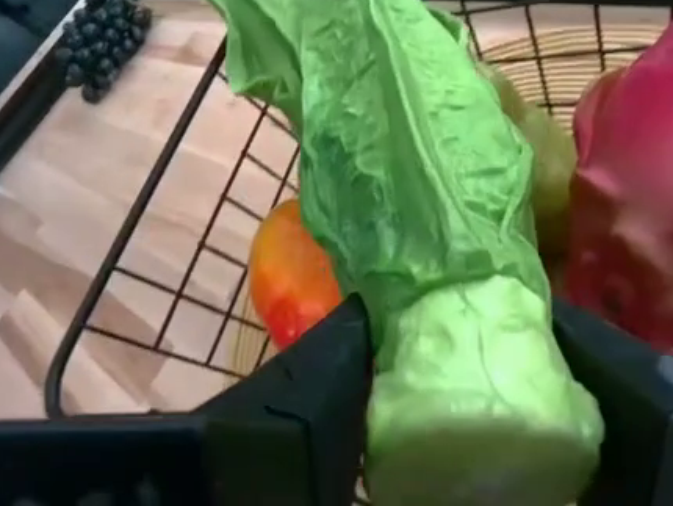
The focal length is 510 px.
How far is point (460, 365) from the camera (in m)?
0.073
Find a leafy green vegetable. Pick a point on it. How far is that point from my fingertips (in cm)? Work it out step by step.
Where the fingertips would meet: at (459, 311), depth ≈ 10.9 cm
Leafy green vegetable: at (387, 146), depth ≈ 9.6 cm
Ahead = object depth - fingertip depth = 9.6 - 10.9 = -1.3 cm
Right of the fingertips ≈ -1.5 cm
Down from the fingertips ≈ -3.3 cm
Straight-line distance = sqrt(ahead^2 + right^2 + down^2) = sqrt((-1.3)^2 + (-1.5)^2 + (-3.3)^2) = 3.9 cm
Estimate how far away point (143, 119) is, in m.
0.522
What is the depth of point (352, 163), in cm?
9.9
